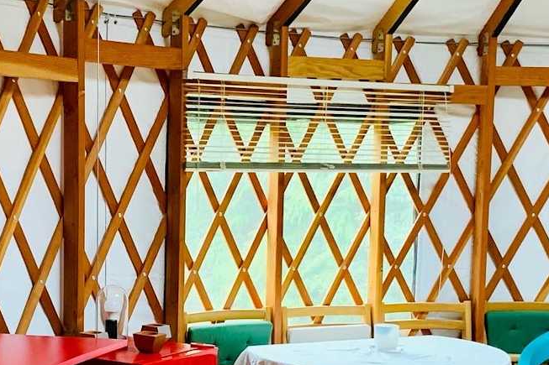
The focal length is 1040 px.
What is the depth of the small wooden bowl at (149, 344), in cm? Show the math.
Endpoints: (132, 336), (167, 341)
Real span ≈ 12.2 cm
Span in the image = √((167 - 132)² + (341 - 336)²) = 35 px
Depth = focal length × real span / span in the image = 1040 × 12.2 / 35 = 362.5 cm
